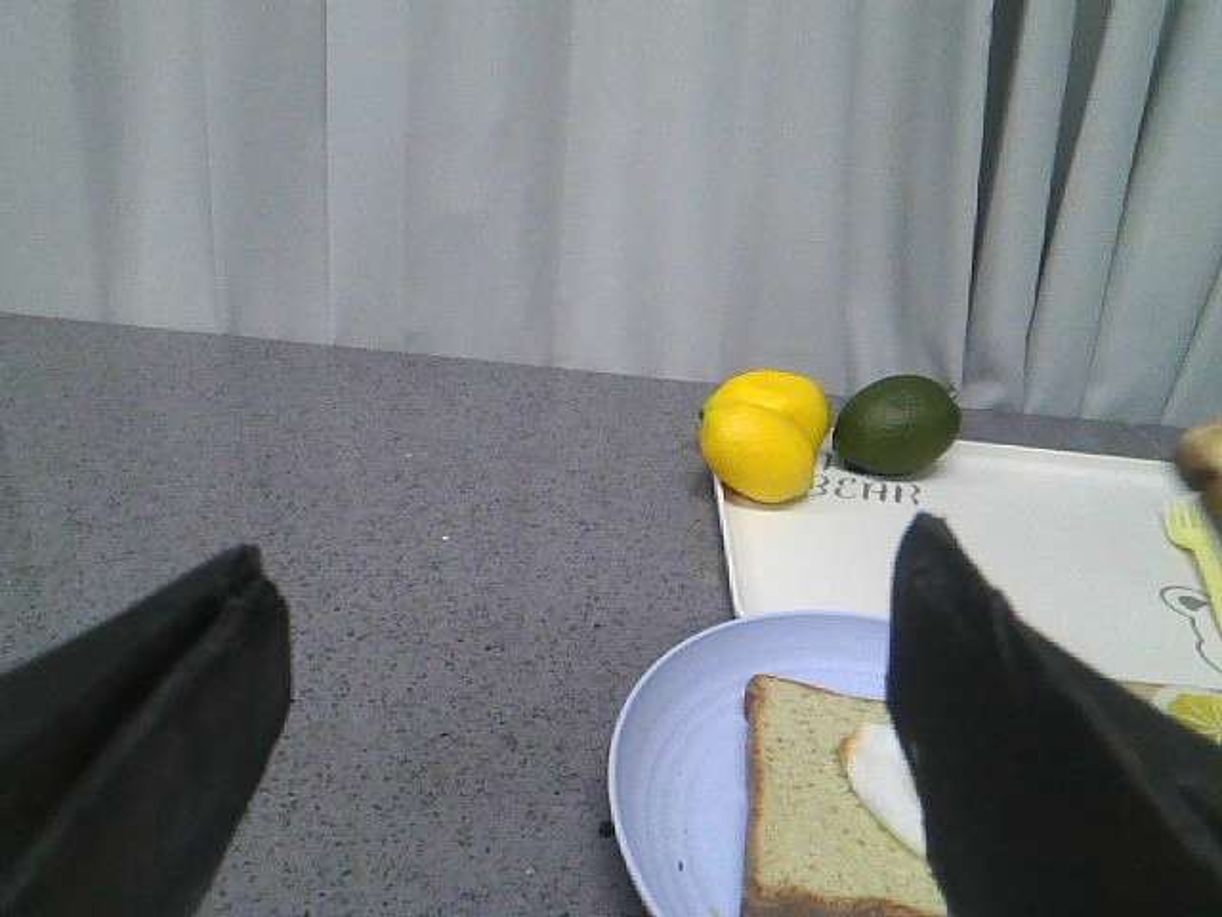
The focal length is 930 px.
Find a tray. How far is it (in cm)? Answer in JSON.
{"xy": [1062, 526], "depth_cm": 62.0}
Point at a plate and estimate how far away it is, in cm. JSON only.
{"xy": [676, 765], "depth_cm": 38.1}
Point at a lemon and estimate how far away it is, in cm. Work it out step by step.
Location: (757, 449)
Edges: (701, 424), (812, 479)
Apparent span = √((812 − 701)² + (479 − 424)²) = 124 px
Real span ≈ 7.7 cm
Depth = focal length × real span ÷ apparent span = 930 × 7.7 ÷ 124 = 57.8 cm
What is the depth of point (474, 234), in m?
0.737
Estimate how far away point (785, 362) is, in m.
0.782
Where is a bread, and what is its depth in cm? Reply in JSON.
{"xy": [821, 854], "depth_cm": 32.7}
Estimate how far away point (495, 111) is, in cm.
69.9
